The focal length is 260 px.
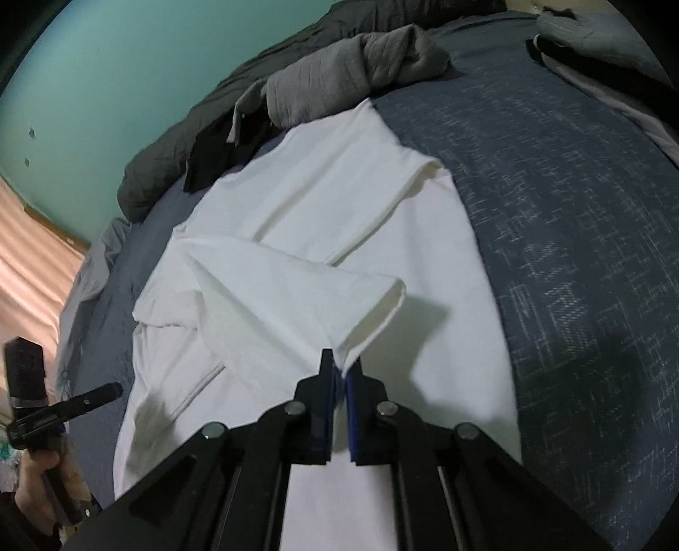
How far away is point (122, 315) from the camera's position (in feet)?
1.663

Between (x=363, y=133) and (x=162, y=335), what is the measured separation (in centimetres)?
38.0

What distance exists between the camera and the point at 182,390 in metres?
0.237

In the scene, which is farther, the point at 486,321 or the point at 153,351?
the point at 153,351

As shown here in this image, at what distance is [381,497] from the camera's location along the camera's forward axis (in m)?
0.106

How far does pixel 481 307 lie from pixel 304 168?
0.259m

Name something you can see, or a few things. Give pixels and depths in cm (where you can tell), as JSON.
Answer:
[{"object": "teal wall", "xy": [106, 85]}, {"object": "shirt", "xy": [382, 211], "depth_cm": 19.9}]

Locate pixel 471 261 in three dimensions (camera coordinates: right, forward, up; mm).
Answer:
(80, 142, 18)

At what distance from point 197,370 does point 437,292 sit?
0.793 ft

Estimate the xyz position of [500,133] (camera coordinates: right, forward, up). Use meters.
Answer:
(0.151, 0.175, 0.148)

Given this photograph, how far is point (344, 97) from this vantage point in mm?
336

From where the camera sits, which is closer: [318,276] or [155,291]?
[318,276]

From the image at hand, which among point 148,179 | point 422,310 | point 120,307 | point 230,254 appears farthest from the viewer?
point 148,179

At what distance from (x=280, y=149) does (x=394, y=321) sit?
14.59 inches

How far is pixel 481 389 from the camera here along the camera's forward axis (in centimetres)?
10.7

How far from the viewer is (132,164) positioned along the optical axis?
800 millimetres

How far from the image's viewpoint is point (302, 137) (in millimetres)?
361

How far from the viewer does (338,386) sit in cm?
11.2
